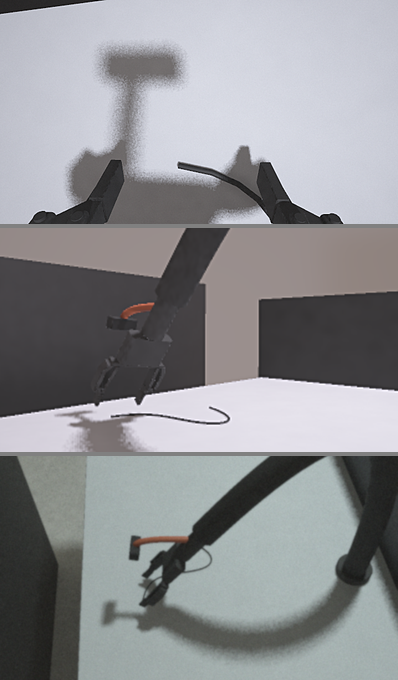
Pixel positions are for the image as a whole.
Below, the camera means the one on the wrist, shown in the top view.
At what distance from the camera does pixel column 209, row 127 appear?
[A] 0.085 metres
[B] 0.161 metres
[B] 0.161 metres
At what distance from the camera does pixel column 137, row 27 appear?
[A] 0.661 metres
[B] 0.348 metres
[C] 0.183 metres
[C] 0.183 metres
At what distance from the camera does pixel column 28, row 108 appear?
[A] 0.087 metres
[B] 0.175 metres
[B] 0.175 metres
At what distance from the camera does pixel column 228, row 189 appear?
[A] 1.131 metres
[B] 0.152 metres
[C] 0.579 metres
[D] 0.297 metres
[B] 0.152 metres
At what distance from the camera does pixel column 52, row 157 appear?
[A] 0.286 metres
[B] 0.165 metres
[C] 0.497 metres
[B] 0.165 metres
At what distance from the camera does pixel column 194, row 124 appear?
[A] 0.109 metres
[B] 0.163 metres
[B] 0.163 metres
